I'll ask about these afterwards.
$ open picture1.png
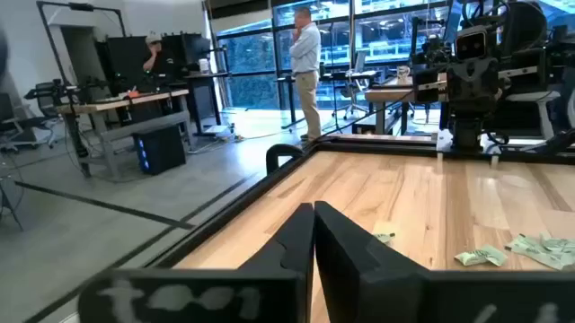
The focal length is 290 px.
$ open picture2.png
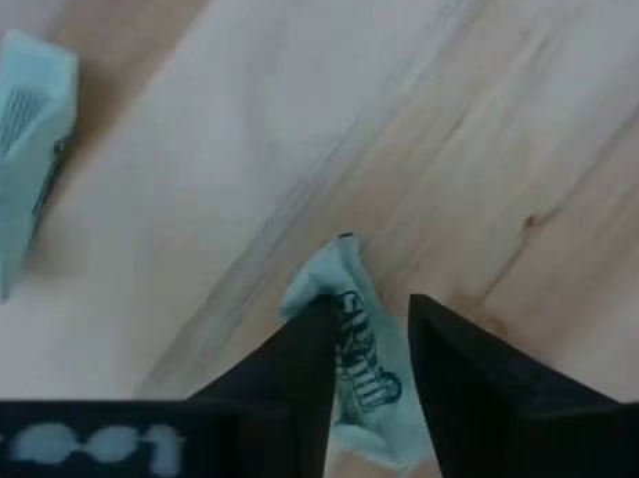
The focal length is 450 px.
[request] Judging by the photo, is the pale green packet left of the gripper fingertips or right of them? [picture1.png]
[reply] Right
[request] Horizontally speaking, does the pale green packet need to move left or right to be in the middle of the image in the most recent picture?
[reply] Right
